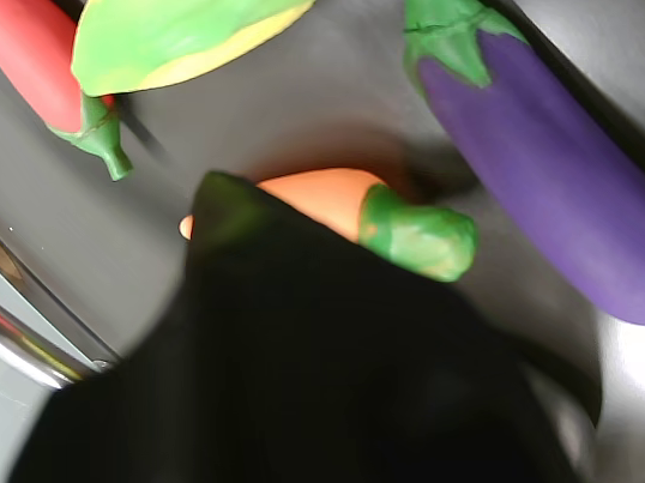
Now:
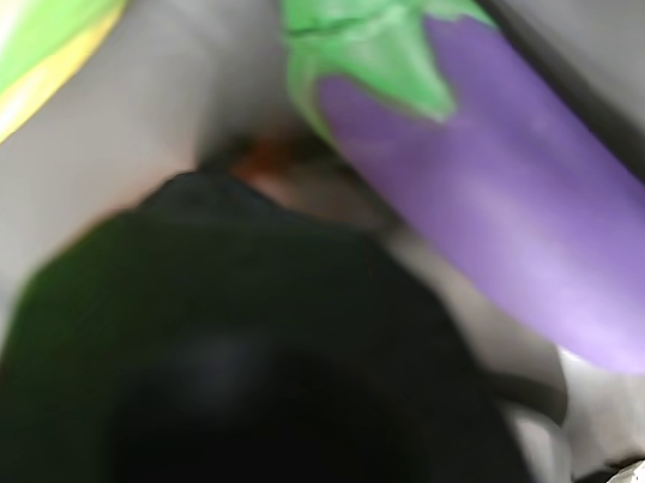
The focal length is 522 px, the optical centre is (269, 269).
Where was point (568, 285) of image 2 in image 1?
[568, 217]
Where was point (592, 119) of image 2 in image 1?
[605, 119]
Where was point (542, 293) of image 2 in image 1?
[551, 221]
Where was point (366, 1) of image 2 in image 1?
[447, 17]
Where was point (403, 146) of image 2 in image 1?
[462, 103]
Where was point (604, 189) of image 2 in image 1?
[596, 155]
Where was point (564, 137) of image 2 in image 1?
[567, 115]
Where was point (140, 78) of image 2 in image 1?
[316, 50]
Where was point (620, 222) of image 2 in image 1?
[607, 179]
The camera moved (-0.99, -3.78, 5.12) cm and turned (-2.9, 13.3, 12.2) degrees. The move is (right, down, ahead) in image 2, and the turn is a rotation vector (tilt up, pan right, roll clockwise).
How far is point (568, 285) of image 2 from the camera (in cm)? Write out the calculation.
In image 1: (568, 217)
Lens distortion: too large to triangulate
Depth by eye ≈ 8.4 cm
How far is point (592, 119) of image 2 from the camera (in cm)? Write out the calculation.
In image 1: (605, 119)
Lens distortion: too large to triangulate
Depth by eye ≈ 8.9 cm
